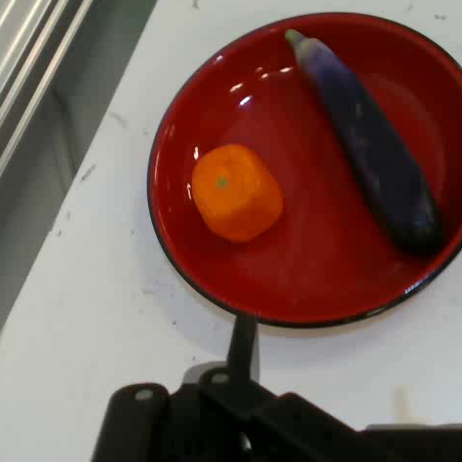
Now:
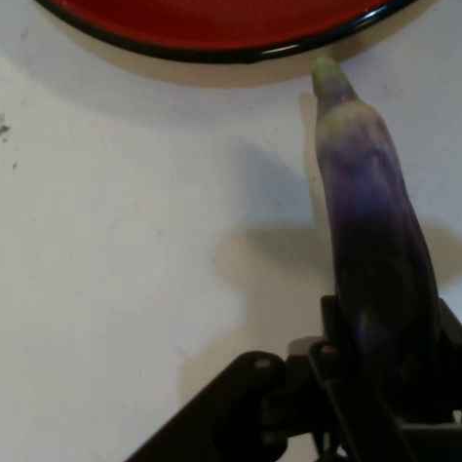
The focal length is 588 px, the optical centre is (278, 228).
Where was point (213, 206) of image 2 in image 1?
[376, 397]
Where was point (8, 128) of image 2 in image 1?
hidden
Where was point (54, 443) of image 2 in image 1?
out of view
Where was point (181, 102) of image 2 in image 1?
[333, 338]
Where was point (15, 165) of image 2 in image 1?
hidden
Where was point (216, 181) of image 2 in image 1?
[372, 381]
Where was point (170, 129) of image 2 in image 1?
[331, 356]
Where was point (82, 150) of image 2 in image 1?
[278, 386]
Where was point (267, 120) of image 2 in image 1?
[390, 334]
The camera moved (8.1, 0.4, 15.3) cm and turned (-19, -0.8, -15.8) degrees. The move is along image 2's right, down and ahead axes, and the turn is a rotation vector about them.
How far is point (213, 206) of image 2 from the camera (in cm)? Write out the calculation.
Match in image 1: (376, 397)
Lens distortion: small
Corrected for the turn = (376, 397) rotated by (19, 0.8, 15.8) degrees = (358, 220)
Shift in x = 358 − 213 = 145 px
Pixels from centre = 358 − 278 = 80 px
Depth = (focal length × move right − pixels from centre × move ahead) ÷ shift = (588 × 8.1 − 80 × 15.3) ÷ 145 = (4762.8 − 1224) ÷ 145 = 3538.8 ÷ 145 = 24.4 cm
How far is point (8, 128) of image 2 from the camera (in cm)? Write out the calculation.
Match in image 1: hidden, so can't triangulate
Depth by eye ≈ 26.6 cm
